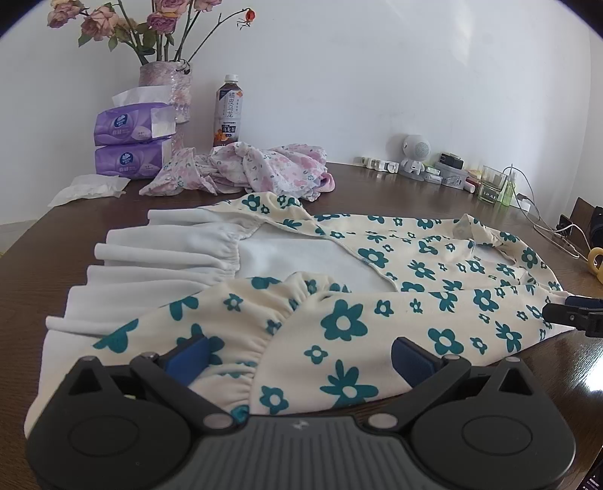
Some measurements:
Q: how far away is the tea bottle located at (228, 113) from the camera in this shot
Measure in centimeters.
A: 55.2 cm or so.
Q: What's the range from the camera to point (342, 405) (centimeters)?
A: 13.6 cm from the camera.
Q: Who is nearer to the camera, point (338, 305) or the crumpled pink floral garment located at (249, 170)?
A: Pretty sure it's point (338, 305).
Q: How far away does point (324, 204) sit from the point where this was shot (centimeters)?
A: Around 41.0 cm.
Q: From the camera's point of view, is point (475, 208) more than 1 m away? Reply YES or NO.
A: NO
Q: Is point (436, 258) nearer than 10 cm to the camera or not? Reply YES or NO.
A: NO
